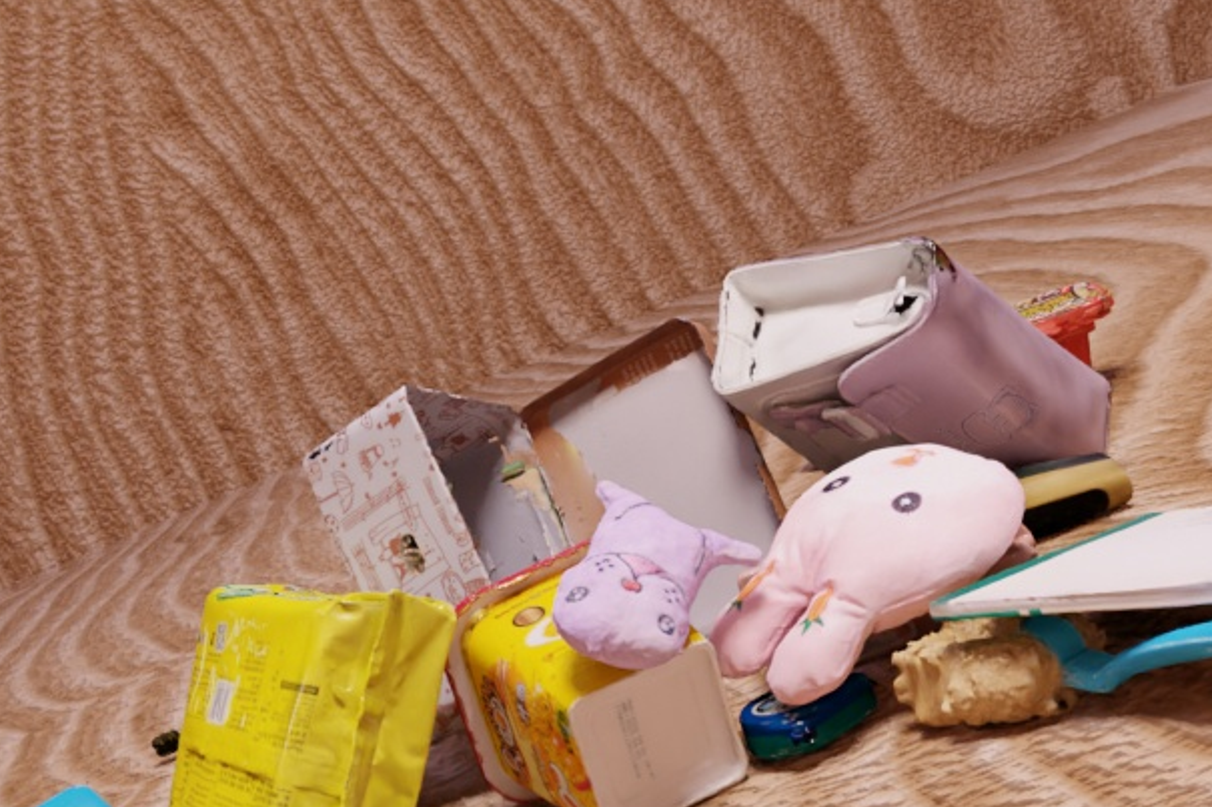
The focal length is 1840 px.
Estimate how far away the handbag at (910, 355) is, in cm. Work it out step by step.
Edges: (713, 387), (1104, 377)
True size parallel to the image plane ≈ 21.8 cm
Size in pixels = √((1104 − 713)² + (387 − 377)²) = 391 px
Depth = focal length × true size ÷ size in pixels = 1840 × 21.8 ÷ 391 = 102.6 cm
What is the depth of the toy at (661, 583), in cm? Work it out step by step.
Edges: (596, 487), (759, 561)
True size parallel to the image plane ≈ 7.9 cm
Size in pixels = √((759 − 596)² + (561 − 487)²) = 179 px
Depth = focal length × true size ÷ size in pixels = 1840 × 7.9 ÷ 179 = 81.2 cm
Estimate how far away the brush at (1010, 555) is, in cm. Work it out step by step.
Edges: (708, 636), (1027, 532)
True size parallel to the image plane ≈ 16.7 cm
Size in pixels = √((1027 − 708)² + (636 − 532)²) = 336 px
Depth = focal length × true size ÷ size in pixels = 1840 × 16.7 ÷ 336 = 91.5 cm
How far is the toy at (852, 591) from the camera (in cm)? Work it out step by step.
Edges: (718, 667), (1007, 466)
True size parallel to the image plane ≈ 16.3 cm
Size in pixels = √((1007 − 718)² + (667 − 466)²) = 352 px
Depth = focal length × true size ÷ size in pixels = 1840 × 16.3 ÷ 352 = 85.2 cm
